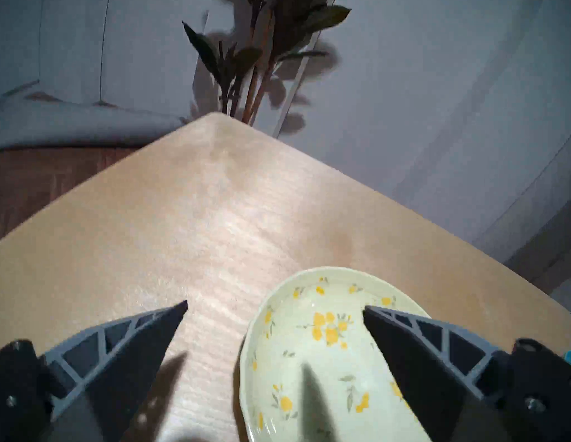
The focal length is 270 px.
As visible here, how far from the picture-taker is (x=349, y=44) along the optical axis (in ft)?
4.181

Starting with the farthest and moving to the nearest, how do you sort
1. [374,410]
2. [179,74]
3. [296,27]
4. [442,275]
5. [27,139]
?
1. [179,74]
2. [27,139]
3. [296,27]
4. [442,275]
5. [374,410]

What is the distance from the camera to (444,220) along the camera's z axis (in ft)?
4.783

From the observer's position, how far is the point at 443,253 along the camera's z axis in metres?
0.380

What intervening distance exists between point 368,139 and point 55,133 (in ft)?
5.453

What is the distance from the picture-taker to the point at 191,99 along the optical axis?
1.435m

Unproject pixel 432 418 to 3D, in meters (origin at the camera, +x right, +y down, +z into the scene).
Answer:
(0.045, 0.059, 0.070)

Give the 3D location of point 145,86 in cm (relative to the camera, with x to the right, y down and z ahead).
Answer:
(-90.1, -87.3, 163.5)

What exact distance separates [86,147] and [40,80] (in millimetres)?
903

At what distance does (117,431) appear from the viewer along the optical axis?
64 mm

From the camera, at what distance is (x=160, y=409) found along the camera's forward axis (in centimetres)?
13.7

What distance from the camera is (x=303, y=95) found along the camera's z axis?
1468mm

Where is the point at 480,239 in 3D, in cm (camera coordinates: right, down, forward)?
(127.5, 11.4, 165.4)

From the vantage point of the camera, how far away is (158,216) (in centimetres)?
23.8

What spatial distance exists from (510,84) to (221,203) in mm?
1401

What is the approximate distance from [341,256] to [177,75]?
1.708 metres

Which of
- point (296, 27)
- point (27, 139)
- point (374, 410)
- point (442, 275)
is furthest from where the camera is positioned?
point (27, 139)

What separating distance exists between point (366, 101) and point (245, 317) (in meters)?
1.465

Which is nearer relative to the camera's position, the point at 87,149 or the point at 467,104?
the point at 467,104

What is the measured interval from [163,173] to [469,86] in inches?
60.15

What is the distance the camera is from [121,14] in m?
1.383
